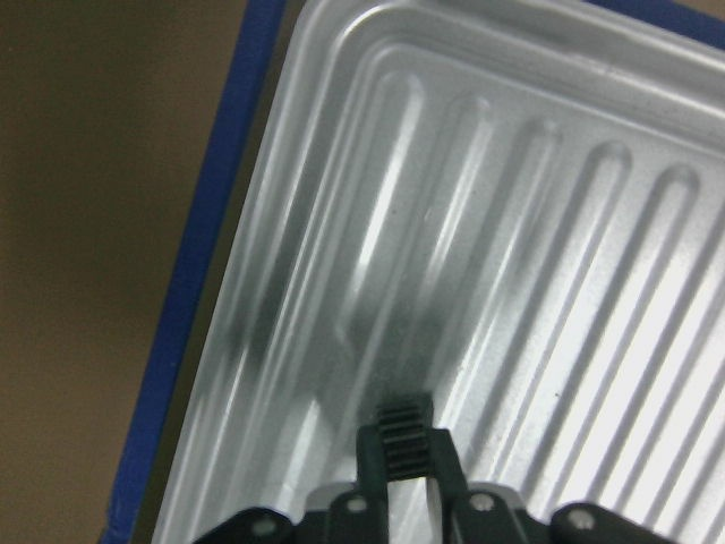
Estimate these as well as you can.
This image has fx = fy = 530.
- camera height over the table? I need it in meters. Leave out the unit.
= 0.152
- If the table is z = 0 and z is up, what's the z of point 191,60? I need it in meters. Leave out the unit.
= 0.000
